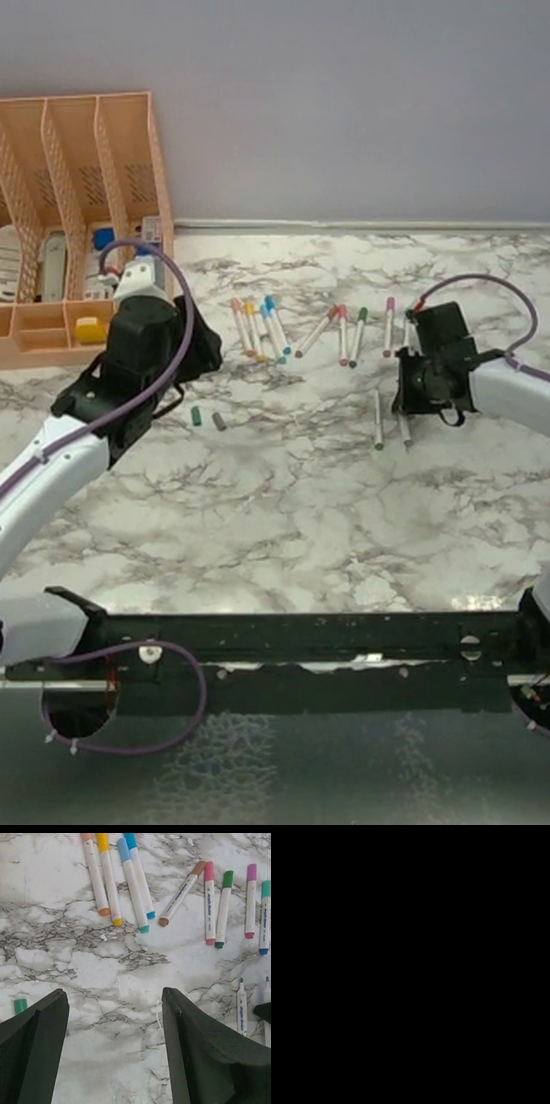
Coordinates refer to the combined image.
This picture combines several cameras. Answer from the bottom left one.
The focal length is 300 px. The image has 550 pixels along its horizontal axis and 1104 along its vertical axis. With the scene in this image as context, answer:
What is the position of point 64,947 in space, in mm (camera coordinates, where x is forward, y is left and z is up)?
(333, 78, 23)

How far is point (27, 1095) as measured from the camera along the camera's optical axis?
0.09 metres

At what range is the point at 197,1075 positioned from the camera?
0.262 feet

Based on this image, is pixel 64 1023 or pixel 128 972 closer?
pixel 64 1023

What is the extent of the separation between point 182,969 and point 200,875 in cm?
14.3

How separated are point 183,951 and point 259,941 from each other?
0.14 m

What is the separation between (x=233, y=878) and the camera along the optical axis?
0.46m

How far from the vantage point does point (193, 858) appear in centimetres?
43.3

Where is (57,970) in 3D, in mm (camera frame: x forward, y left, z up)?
(327, 84, -2)

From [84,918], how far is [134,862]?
99mm

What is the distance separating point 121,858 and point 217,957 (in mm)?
187

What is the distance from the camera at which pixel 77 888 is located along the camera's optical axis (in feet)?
1.15

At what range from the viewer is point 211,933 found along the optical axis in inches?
16.30

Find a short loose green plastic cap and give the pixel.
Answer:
(20, 1006)

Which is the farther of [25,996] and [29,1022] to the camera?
[25,996]

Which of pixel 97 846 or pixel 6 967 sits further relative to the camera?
pixel 97 846

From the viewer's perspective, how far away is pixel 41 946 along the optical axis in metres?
0.32

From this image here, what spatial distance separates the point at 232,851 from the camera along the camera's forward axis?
0.47 m
